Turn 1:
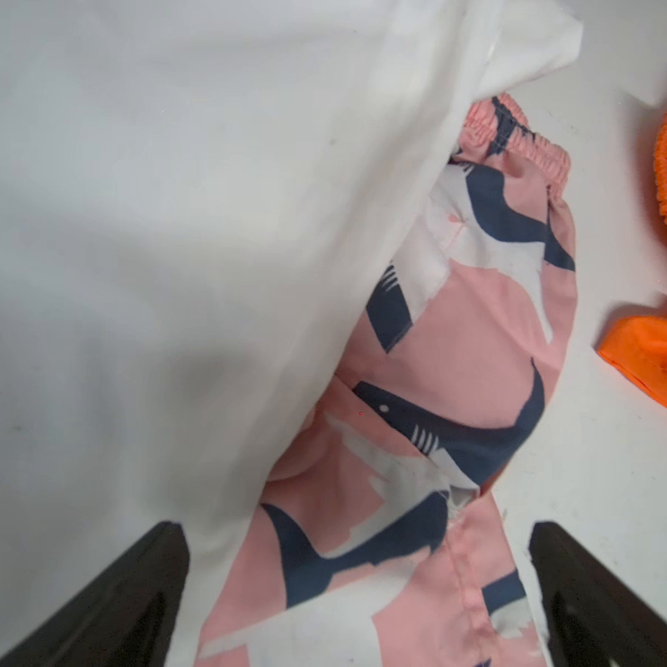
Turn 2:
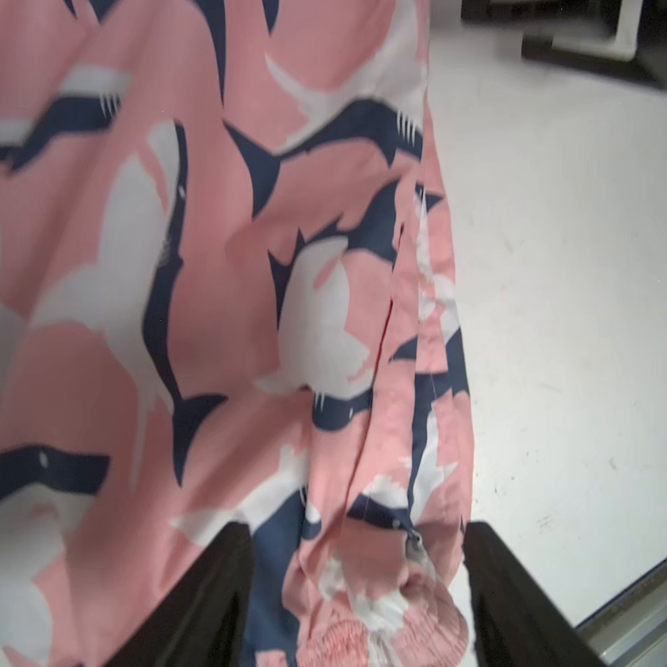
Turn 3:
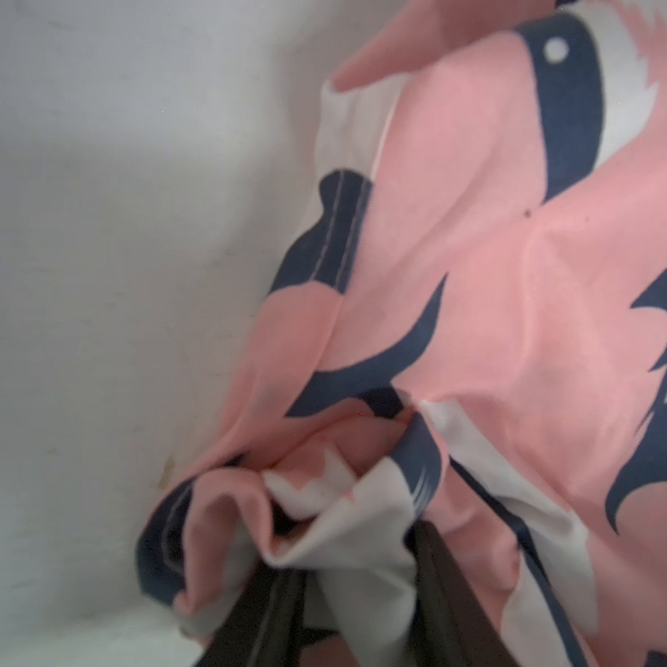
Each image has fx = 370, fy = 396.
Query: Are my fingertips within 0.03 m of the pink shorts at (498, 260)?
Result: nope
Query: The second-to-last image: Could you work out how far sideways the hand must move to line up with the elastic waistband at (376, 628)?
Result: right 0.006 m
